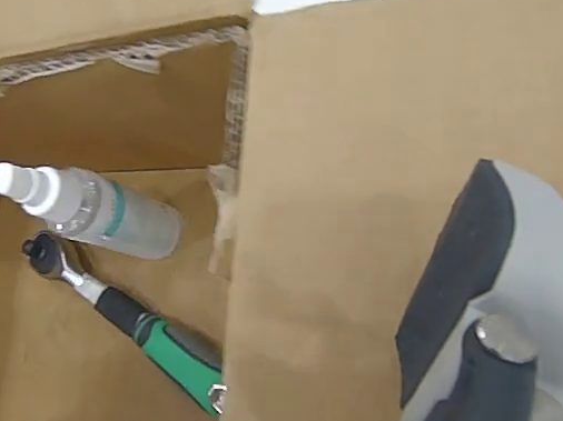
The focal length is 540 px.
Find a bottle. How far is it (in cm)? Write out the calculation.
Pixel: (79, 203)
Opposite edges: (74, 240), (92, 173)
Apparent size = √((92 - 74)² + (240 - 173)²) = 69 px
Physical size ≈ 3.7 cm
Distance = focal length · physical size / apparent size = 540 · 3.7 / 69 = 29.0 cm
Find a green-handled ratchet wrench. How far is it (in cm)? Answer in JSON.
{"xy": [183, 353], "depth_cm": 30.7}
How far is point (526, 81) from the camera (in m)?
0.15
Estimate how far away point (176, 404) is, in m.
0.32
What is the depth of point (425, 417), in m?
0.07
